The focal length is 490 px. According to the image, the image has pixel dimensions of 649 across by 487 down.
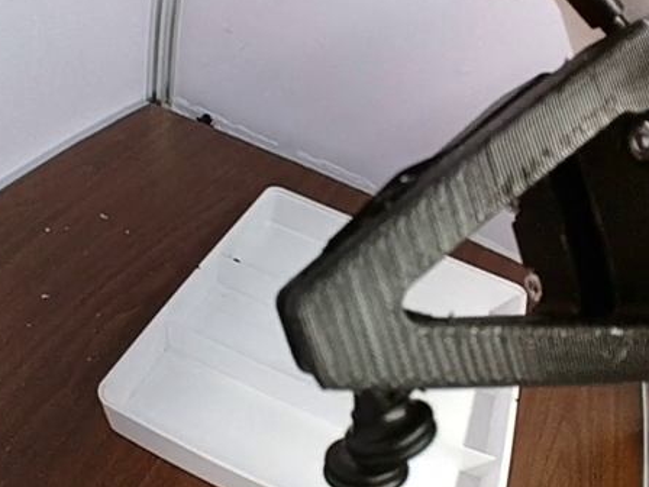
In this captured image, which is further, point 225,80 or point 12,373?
point 225,80

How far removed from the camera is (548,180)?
0.090 m

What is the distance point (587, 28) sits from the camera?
96 mm

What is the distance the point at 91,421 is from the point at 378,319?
311 mm

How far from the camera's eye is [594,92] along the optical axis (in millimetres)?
65

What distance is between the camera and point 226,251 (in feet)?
1.358

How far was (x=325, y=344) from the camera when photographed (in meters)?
0.067

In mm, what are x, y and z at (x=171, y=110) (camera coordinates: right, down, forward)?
(-212, -182, 636)

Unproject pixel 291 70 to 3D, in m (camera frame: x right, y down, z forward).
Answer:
(-0.044, -0.222, 0.601)

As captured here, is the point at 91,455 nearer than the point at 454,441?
Yes

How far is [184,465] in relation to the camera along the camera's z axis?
0.935 feet

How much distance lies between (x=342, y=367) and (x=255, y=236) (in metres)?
0.407

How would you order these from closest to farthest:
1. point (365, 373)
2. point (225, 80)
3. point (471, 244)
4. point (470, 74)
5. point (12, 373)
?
point (365, 373)
point (12, 373)
point (470, 74)
point (471, 244)
point (225, 80)

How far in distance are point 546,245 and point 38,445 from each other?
0.333 metres

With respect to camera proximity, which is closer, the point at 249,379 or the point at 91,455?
the point at 91,455

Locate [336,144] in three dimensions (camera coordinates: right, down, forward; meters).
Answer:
(0.015, -0.130, 0.632)

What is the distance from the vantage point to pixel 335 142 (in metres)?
0.633

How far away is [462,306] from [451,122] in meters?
0.223

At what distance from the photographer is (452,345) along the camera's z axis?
6.7cm

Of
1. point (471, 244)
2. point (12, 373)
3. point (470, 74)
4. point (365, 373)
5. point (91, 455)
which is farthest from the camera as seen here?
point (471, 244)

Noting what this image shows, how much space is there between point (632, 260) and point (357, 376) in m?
0.054

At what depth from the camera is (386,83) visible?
55.6cm
